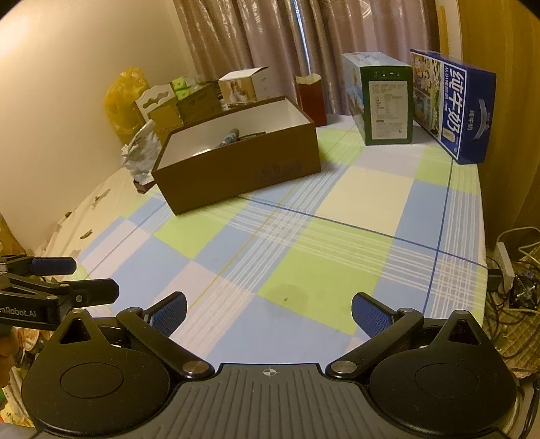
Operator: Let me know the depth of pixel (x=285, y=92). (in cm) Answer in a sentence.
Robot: The z-distance from the camera to pixel (x=285, y=92) is 159 centimeters.
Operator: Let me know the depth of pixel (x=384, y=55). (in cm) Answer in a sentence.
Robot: The z-distance from the camera to pixel (x=384, y=55) is 52 centimeters.
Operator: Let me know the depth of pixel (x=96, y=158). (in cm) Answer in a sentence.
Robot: The z-distance from the camera to pixel (x=96, y=158) is 148 centimeters.
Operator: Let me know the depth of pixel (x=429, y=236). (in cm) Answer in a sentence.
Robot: The z-distance from the camera to pixel (x=429, y=236) is 35 centimeters.
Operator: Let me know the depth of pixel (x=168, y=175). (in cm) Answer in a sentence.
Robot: The z-distance from the camera to pixel (x=168, y=175) is 47 centimeters.
